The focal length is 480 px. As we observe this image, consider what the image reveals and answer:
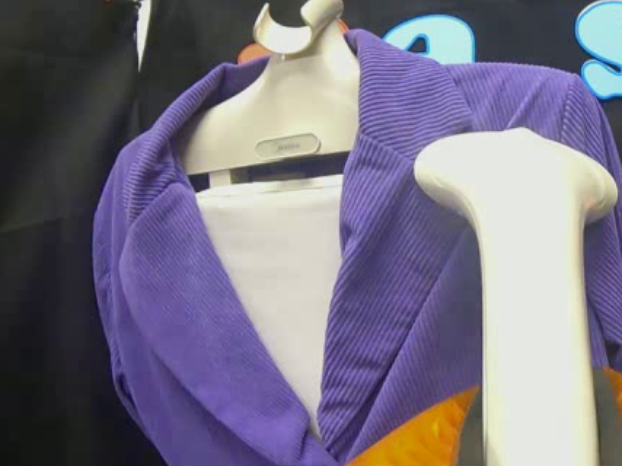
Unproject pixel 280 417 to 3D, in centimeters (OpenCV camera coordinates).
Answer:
(-3.4, 14.1, 31.2)

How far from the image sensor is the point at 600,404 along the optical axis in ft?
0.333

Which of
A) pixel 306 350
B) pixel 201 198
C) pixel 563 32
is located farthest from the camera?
pixel 563 32

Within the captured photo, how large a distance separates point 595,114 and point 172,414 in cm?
41.5

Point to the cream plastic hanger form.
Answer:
(286, 115)

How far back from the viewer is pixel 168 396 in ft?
1.160

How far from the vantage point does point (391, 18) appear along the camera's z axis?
94.6 cm

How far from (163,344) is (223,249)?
0.302 feet

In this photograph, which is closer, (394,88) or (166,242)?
(394,88)

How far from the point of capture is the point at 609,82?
0.778 m

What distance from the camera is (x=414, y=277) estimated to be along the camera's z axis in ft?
0.937

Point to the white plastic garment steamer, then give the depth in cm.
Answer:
(533, 348), 11.3 cm

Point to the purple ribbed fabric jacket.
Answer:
[417, 275]

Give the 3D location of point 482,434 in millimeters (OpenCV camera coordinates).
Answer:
(37, 59, 106)

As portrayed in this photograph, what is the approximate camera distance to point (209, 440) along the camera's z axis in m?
0.347

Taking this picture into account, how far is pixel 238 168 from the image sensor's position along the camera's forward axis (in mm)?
359

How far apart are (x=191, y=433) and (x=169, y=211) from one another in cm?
19.4

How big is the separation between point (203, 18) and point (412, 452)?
131.0cm

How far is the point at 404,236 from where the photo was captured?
0.939 ft

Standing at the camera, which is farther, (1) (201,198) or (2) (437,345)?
(1) (201,198)
